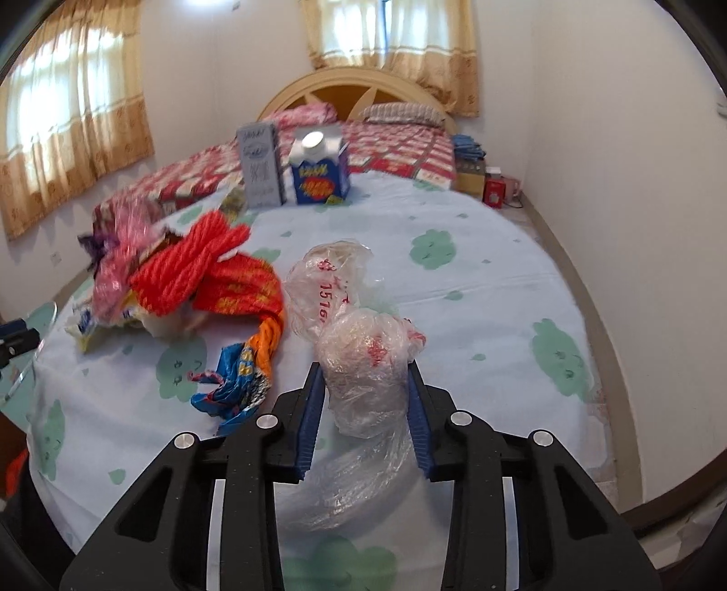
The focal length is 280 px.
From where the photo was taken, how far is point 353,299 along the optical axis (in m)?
0.138

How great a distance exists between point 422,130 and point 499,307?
1.597m

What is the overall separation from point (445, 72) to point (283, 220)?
2.327 m

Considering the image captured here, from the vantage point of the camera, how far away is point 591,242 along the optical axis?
3.273 feet

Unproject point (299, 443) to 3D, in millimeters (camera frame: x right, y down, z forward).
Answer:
(-17, 40, 69)

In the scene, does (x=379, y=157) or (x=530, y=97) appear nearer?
(x=379, y=157)

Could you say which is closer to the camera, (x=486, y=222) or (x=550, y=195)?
(x=486, y=222)

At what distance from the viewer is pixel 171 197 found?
2.245 feet

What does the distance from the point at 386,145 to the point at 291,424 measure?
950 millimetres

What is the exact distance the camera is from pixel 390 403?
0.108 m

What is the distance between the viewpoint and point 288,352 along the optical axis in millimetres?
175

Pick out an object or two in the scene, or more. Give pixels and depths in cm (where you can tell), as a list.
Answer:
- blue-orange wrapper (246, 373): 13.5 cm
- red wrapper (214, 268): 18.2 cm
- grey box (261, 166): 35.4 cm
- crumpled clear plastic bag (364, 359)
- blue carton (321, 171): 35.4 cm

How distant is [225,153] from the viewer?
1.142 metres

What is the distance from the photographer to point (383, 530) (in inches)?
3.30

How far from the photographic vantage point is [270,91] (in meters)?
2.133

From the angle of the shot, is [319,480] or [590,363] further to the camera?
[590,363]

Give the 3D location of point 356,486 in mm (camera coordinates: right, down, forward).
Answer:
(-1, 82, 103)

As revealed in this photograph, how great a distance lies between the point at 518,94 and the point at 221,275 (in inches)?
102.53
